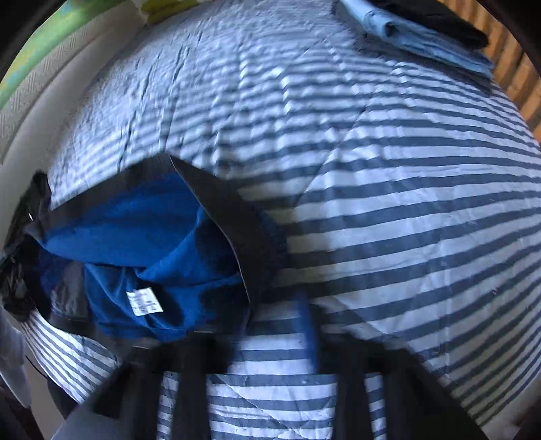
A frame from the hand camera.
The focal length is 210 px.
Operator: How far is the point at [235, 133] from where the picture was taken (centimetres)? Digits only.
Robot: 17.2
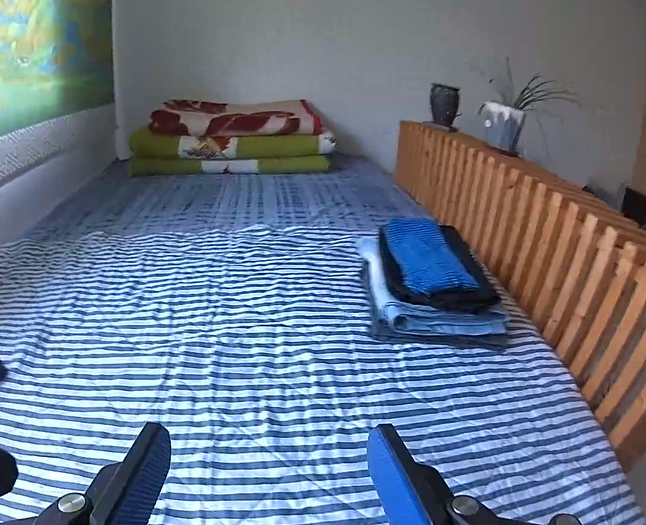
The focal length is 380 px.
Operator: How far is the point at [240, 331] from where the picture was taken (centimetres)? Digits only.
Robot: 59.8
